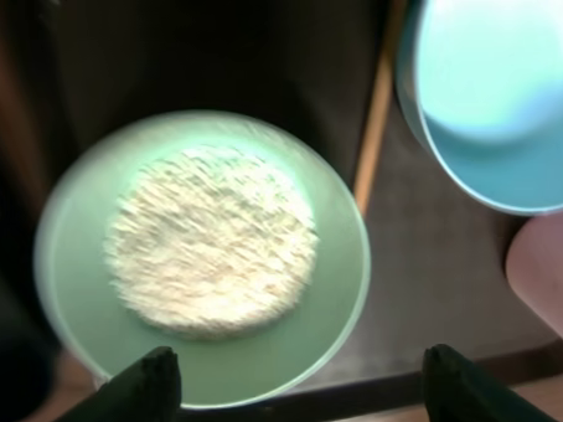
[request] How wide is the rice @ 211,243, for grasping purposes?
[reply] 9.2 centimeters
[request] how far away is the pale green bowl @ 241,370 from the camera in this shot
[reply] 17.8 centimeters
[request] depth from camera for the light blue bowl @ 536,175
[reply] 17.8 centimeters
